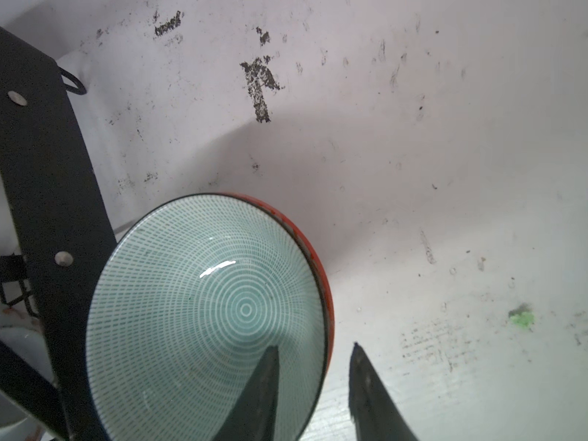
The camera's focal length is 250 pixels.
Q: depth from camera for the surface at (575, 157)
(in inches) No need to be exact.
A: 5 inches
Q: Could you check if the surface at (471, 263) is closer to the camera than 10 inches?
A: yep
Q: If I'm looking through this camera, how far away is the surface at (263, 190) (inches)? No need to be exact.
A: 7 inches
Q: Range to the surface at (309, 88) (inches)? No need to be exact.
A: 7 inches
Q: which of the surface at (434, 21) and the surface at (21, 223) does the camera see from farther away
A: the surface at (434, 21)
